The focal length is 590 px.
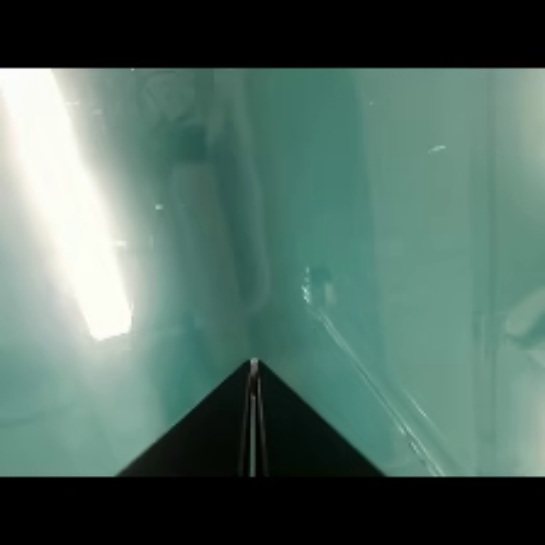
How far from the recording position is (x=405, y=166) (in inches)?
14.25

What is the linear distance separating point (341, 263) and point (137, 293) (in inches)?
5.21

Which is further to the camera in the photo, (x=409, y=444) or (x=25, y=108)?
(x=409, y=444)

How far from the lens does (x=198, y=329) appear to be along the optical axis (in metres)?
0.381

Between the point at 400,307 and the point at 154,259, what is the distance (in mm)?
171

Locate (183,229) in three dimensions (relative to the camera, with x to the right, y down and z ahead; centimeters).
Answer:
(-4.2, -3.1, 35.1)

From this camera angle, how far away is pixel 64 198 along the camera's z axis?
12.97 inches

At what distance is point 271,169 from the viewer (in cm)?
34.8

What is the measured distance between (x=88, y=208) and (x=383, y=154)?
0.584ft

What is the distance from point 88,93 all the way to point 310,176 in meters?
0.135

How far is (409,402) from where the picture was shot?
0.438 metres

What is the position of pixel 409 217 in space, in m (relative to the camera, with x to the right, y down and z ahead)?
(0.100, -0.041, 0.376)

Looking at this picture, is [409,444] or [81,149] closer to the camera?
[81,149]

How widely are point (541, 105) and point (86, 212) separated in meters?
0.282

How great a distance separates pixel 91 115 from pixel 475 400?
1.124 ft

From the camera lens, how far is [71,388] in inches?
14.78

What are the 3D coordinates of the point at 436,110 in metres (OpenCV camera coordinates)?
(0.110, -0.103, 0.351)

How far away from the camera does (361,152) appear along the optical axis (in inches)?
13.93

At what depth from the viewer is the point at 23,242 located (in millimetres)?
334

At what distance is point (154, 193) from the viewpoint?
339mm
